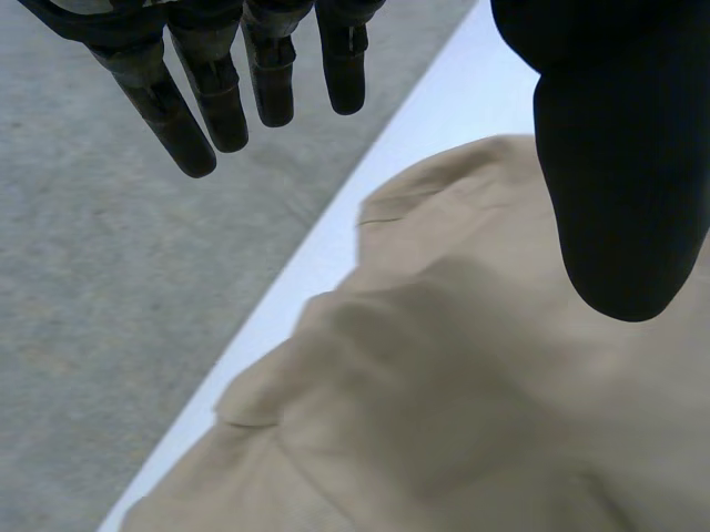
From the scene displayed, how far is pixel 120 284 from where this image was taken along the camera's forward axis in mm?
483

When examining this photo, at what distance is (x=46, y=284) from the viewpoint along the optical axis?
1.463ft

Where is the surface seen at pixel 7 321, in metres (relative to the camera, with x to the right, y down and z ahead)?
(-0.349, 0.052, 0.431)

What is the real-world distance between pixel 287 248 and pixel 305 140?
0.154 meters

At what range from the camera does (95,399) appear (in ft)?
1.548

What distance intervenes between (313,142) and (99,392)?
1.340 feet

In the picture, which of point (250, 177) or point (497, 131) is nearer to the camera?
point (497, 131)

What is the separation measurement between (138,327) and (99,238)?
10.7 cm

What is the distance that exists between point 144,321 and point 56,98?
0.831ft

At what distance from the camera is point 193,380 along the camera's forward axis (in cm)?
52.5

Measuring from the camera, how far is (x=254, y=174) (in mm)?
568

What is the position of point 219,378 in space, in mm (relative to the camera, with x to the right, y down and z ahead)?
(-158, 125, 500)

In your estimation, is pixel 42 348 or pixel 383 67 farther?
pixel 383 67

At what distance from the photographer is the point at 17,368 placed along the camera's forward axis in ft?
1.428

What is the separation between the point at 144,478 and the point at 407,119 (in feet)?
1.824

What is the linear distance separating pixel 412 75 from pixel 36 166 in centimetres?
53.2

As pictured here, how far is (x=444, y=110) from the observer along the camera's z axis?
1.769ft

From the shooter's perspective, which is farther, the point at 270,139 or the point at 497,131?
the point at 270,139

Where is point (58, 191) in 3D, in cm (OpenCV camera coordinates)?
(-31.1, -8.2, 45.0)

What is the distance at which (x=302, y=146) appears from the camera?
60.3 cm

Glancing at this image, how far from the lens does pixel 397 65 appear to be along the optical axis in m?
0.685
